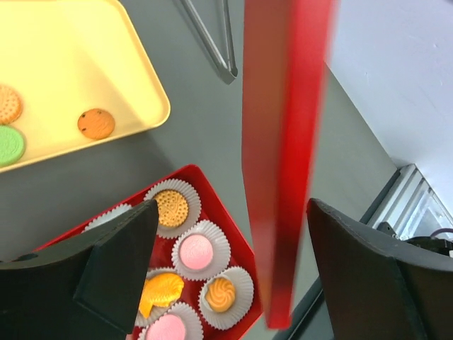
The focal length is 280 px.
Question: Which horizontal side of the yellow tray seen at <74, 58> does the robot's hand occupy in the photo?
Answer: right

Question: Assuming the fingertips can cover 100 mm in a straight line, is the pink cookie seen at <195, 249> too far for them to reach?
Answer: Yes

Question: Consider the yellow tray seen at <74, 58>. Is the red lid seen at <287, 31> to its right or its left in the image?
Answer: right

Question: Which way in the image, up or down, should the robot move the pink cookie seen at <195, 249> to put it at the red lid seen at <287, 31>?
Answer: up

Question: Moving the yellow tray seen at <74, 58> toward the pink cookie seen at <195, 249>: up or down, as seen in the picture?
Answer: down

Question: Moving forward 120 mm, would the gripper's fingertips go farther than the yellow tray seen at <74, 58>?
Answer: No

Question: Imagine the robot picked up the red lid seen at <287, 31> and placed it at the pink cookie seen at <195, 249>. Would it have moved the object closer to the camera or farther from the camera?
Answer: farther

